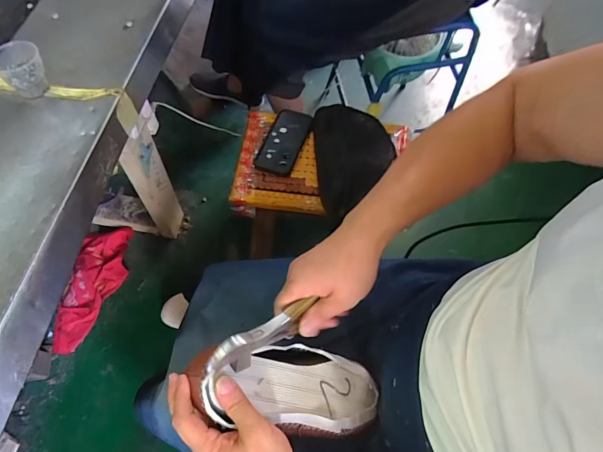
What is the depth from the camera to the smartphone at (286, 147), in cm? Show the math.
Opposite edges: (297, 111), (269, 173)
Actual span across the view: about 14.5 cm
Span in pixels = sqrt((297 - 269)^2 + (173 - 111)^2) = 68 px
Focal length: about 360 px
Depth = focal length * actual span / span in pixels = 360 * 14.5 / 68 = 76.8 cm
